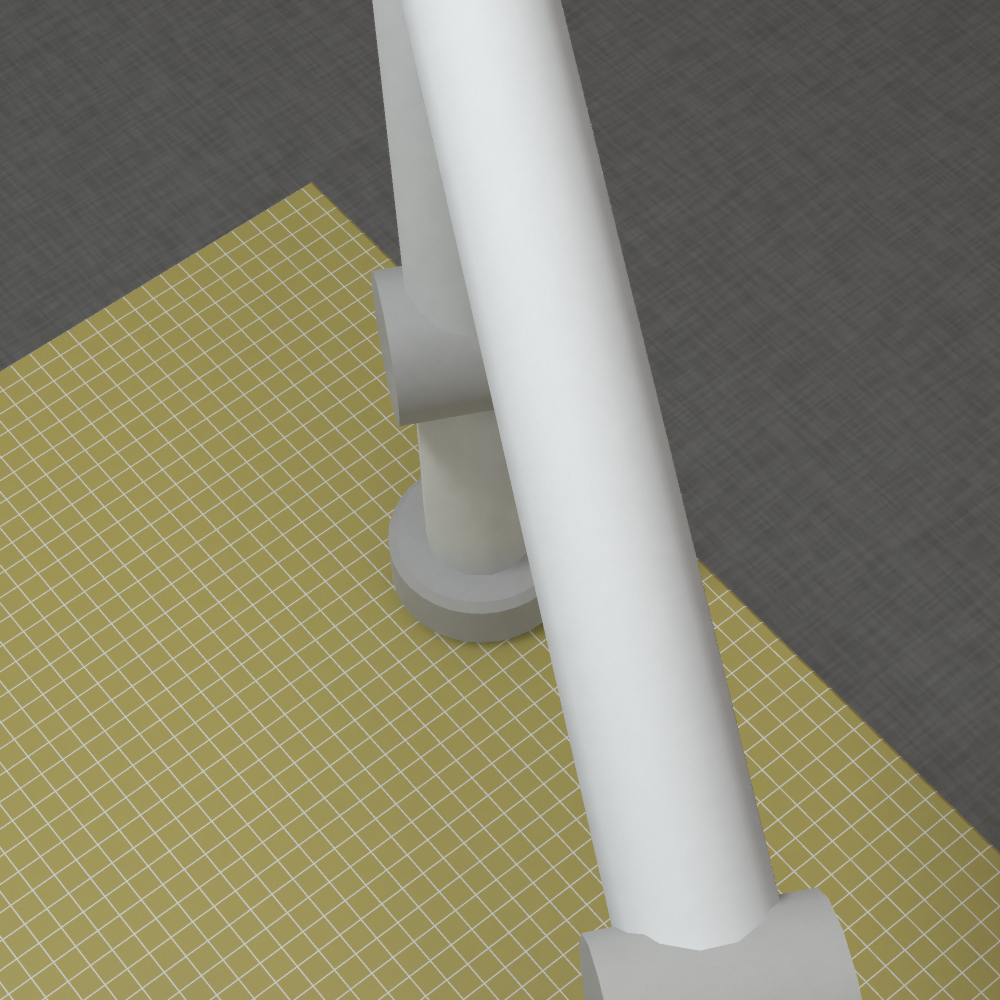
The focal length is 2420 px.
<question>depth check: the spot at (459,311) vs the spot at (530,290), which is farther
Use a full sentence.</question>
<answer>Given the spot at (459,311) and the spot at (530,290), the farther one from the lens is the spot at (459,311).</answer>
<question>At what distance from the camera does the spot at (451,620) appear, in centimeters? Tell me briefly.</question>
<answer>The depth of the spot at (451,620) is 115.9 centimeters.</answer>
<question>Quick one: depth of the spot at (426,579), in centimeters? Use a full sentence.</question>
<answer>From the lens, the spot at (426,579) is about 115.7 centimeters away.</answer>
